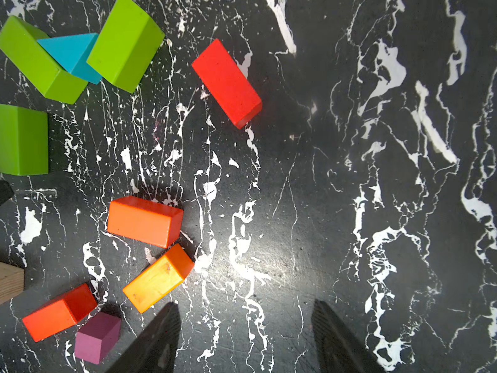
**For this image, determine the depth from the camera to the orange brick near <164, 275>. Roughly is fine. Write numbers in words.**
Twenty centimetres.

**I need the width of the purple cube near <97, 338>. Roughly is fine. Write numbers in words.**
Four centimetres.

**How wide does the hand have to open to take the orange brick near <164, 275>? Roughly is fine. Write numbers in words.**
Three centimetres.

